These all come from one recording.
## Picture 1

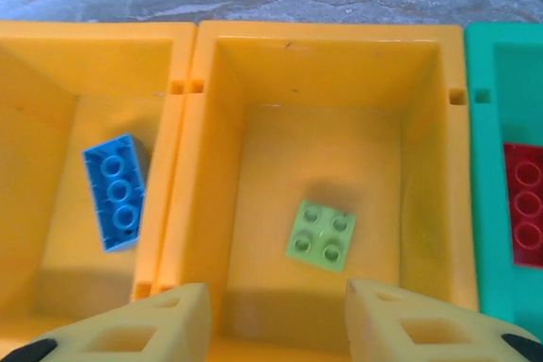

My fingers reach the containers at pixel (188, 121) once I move 0.038 m left, 0.018 m up and 0.083 m forward.
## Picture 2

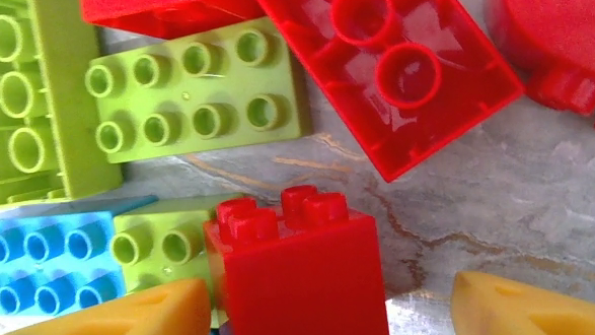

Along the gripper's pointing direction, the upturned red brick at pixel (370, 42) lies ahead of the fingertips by 0.011 m.
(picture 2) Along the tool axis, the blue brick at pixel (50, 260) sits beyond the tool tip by 0.024 m.
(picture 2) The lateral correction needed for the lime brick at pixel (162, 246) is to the left.
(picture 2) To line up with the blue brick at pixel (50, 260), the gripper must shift left.
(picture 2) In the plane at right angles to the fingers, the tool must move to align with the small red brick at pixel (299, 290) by 0.006 m left and 0.013 m up.
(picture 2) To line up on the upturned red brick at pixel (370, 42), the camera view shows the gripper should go up.
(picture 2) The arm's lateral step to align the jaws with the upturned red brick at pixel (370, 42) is 0.008 m right.
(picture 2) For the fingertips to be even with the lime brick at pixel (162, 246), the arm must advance 0.012 m.
